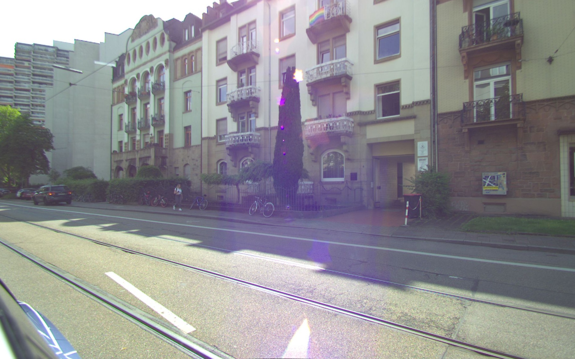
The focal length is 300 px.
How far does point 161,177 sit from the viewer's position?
26161 mm

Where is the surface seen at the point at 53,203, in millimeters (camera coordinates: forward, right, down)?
(25854, -19847, 2142)

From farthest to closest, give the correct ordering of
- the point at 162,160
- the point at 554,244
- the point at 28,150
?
1. the point at 28,150
2. the point at 162,160
3. the point at 554,244

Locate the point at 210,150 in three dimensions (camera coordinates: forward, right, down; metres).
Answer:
(27.33, -6.62, -2.45)

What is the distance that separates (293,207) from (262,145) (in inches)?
347

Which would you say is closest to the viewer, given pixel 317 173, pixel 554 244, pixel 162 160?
pixel 554 244

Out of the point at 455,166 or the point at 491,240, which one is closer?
the point at 491,240

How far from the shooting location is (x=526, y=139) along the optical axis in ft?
44.1

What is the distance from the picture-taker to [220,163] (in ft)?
88.4

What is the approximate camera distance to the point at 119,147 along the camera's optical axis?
3943 centimetres

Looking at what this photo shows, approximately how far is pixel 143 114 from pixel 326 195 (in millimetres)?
25793

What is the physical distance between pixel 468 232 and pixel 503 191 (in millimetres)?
5881

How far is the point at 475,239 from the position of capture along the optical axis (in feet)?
27.9

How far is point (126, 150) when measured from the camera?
36.5 metres

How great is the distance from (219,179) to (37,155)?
132ft

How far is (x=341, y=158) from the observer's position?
1945 centimetres

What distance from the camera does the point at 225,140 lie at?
27102mm

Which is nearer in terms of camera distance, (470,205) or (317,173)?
(470,205)

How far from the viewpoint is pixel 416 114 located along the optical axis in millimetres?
16108

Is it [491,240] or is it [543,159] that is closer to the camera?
[491,240]

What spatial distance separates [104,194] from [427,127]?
2859 centimetres

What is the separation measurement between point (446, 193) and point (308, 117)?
988 centimetres

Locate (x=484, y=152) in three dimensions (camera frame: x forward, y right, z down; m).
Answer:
(14.41, 9.69, -1.23)
